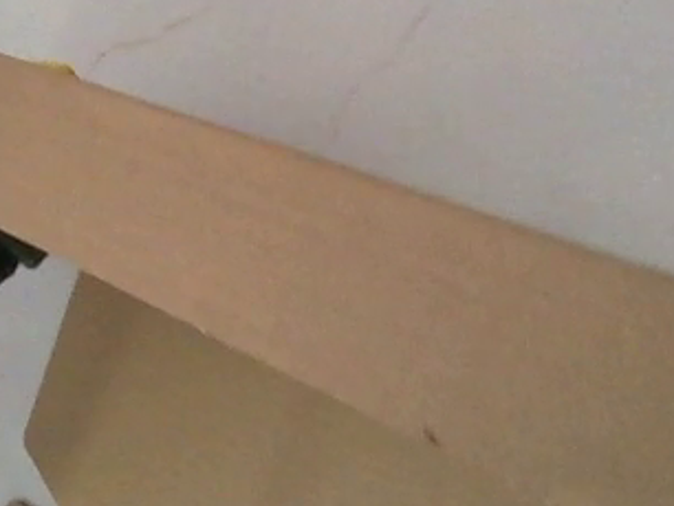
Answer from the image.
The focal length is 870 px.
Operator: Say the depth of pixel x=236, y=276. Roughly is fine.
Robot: 0.21 m
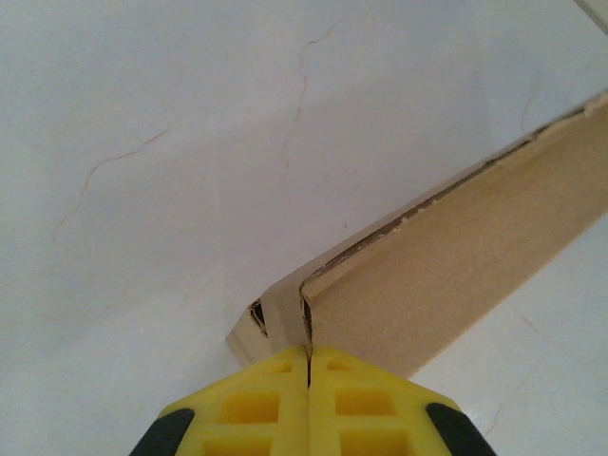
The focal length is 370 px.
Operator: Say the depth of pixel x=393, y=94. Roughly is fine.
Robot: 0.40 m
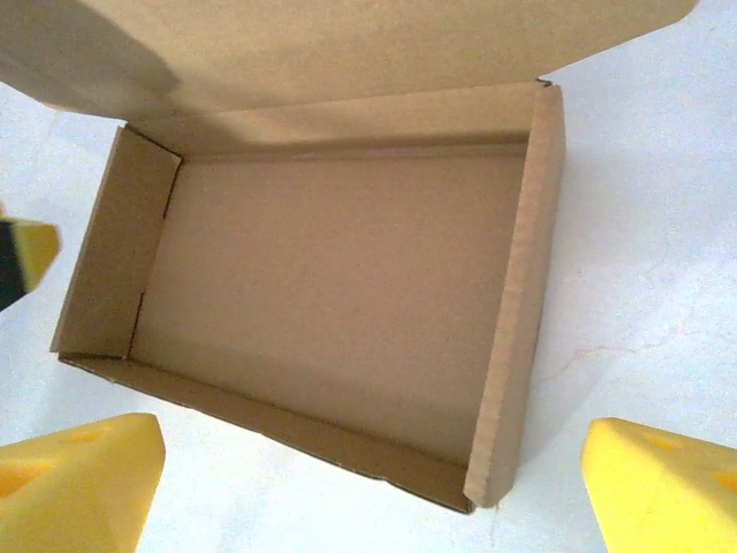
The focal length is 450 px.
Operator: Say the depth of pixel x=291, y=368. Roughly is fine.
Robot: 0.26 m
